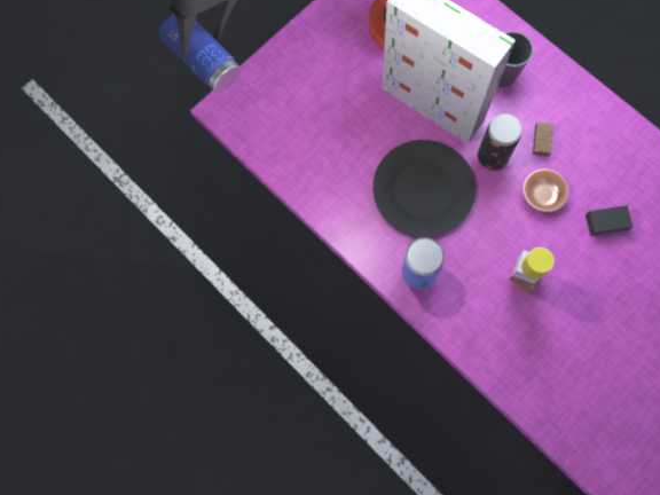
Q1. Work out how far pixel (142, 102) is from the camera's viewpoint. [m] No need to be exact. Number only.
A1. 2.5

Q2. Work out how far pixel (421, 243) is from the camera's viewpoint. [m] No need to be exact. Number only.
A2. 1.3

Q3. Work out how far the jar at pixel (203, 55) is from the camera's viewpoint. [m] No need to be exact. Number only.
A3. 1.1

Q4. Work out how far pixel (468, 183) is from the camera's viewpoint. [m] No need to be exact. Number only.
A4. 1.4

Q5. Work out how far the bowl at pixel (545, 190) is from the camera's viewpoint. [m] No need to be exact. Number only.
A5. 1.4

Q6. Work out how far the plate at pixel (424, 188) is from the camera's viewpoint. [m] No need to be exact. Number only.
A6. 1.4

